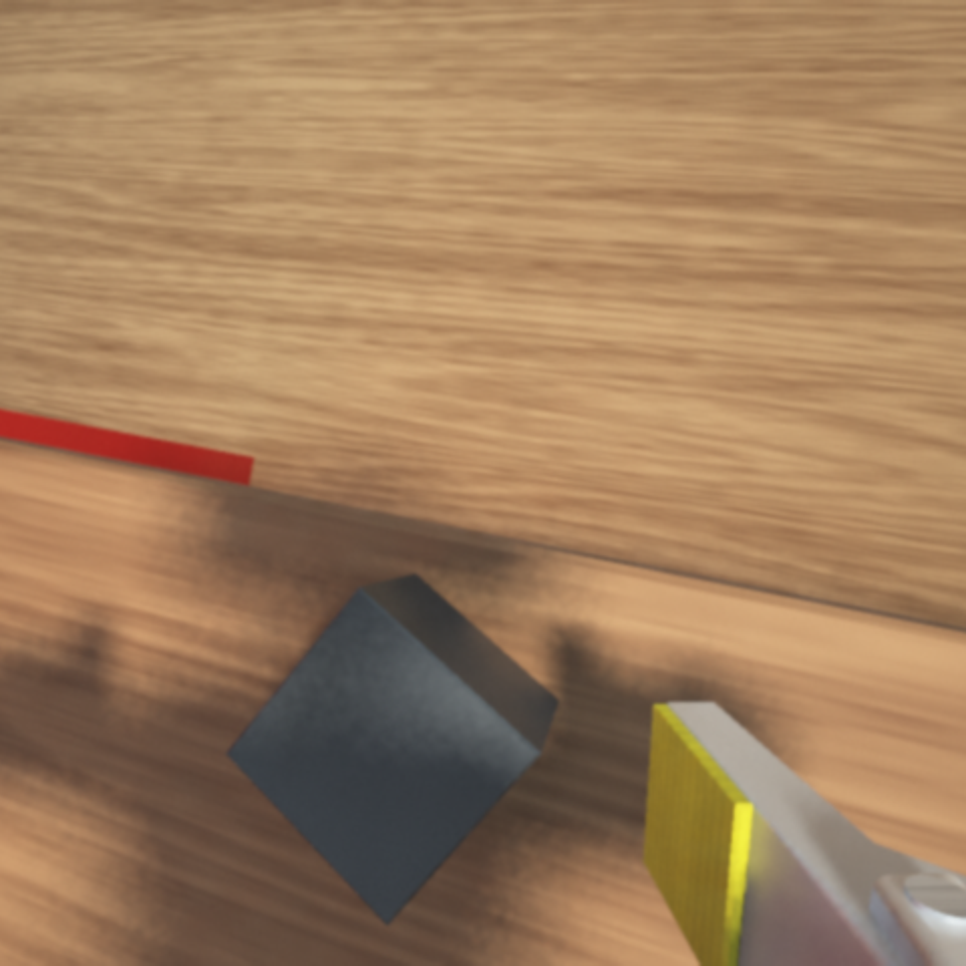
> Along the approach vector, what's the offset from the TCP to the cube? Report lengths in inches. Roughly is fine.
Around 1 inch
> Check the wrist cam and decide if the hand goes up or down to aim at pixel <550, 820>.
Down
> In the photo, does the cube appear to the left of the hand? Write 1 for yes and 0 for no.
0
